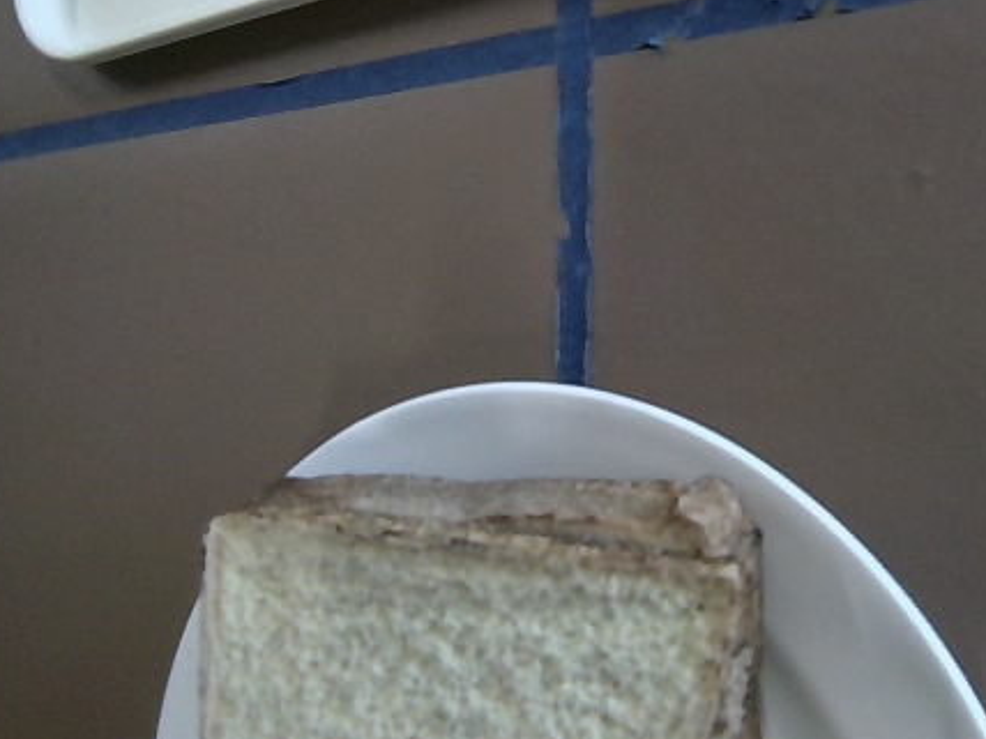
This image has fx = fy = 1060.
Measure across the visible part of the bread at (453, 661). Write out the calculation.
Actual span ~ 10.8 cm
Edges: (203, 661), (756, 661)
Span in the image = 756 - 203 = 553 px
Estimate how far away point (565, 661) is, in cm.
17.7
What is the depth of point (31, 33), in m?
0.340
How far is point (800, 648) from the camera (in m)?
0.196
